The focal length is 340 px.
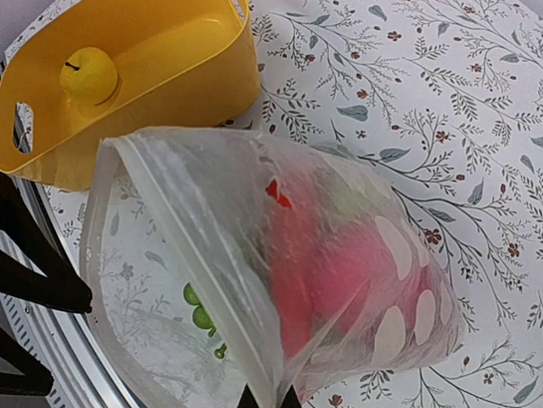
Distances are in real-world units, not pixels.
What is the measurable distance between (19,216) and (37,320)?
315 millimetres

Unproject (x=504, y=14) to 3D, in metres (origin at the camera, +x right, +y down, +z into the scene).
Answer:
(0.326, -0.265, 0.346)

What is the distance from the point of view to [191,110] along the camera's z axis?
0.979 ft

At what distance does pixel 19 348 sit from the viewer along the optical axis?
146 mm

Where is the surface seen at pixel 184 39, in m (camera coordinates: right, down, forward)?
(-0.114, -0.219, 0.407)

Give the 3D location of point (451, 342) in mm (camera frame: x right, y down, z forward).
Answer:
(164, 125, 261)

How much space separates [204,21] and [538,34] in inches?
18.32

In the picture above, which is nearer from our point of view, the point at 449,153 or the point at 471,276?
the point at 471,276

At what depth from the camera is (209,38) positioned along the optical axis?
398mm

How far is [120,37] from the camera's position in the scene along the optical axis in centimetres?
38.3

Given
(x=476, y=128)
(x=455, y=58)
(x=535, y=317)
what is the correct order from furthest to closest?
1. (x=455, y=58)
2. (x=476, y=128)
3. (x=535, y=317)

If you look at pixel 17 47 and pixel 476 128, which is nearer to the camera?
pixel 476 128

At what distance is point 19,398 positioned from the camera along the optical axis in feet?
1.051

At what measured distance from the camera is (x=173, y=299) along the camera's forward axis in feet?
1.044

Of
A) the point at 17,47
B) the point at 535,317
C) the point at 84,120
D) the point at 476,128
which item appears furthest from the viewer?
the point at 17,47

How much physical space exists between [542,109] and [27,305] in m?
0.690

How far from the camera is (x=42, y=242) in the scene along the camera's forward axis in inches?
5.22

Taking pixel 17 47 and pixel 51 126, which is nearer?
pixel 51 126

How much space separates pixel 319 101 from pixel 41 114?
35.6cm

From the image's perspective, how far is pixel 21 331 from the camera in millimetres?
344

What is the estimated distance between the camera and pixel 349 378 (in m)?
0.275

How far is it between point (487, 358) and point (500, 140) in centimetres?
22.5

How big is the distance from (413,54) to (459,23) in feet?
0.317
